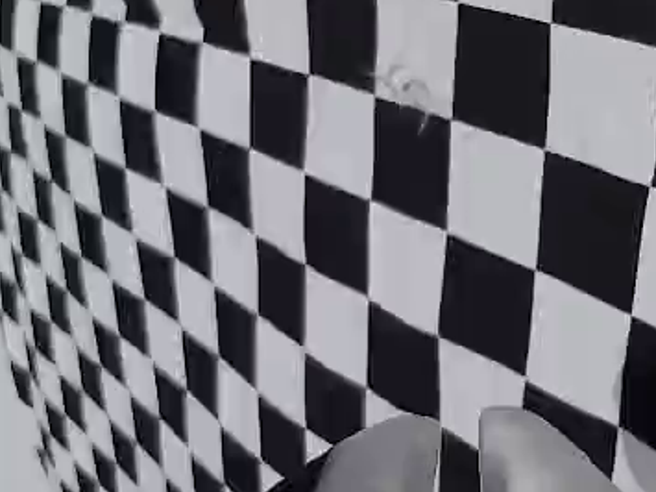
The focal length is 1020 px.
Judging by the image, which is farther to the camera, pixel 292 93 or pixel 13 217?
pixel 13 217

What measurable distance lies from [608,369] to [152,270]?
0.510 ft

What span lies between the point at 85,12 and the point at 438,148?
141 mm

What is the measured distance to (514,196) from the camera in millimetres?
161

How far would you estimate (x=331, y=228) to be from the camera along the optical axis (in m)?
0.20

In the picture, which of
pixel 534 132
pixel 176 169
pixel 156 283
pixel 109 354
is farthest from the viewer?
pixel 109 354

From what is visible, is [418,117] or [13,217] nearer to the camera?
[418,117]

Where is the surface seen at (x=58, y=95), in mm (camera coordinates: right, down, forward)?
(-84, -46, 300)

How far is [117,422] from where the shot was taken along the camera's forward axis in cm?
33.4

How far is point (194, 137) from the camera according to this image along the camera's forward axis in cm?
23.7

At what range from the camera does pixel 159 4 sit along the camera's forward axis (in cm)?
23.6

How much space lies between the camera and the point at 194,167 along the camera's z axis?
241 millimetres

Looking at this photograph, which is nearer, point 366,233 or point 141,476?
point 366,233

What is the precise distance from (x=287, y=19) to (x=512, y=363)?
0.08 m

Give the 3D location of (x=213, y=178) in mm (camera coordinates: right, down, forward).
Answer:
(-27, -16, 235)

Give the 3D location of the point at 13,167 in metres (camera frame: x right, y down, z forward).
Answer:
(-0.115, -0.029, 0.353)

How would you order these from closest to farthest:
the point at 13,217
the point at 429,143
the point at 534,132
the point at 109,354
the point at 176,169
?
the point at 534,132 < the point at 429,143 < the point at 176,169 < the point at 109,354 < the point at 13,217

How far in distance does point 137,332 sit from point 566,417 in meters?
0.17

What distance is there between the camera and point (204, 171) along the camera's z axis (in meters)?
0.24

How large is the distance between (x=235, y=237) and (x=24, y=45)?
13.0cm

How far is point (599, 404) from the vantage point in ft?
0.51

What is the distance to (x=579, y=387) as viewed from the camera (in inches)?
6.25
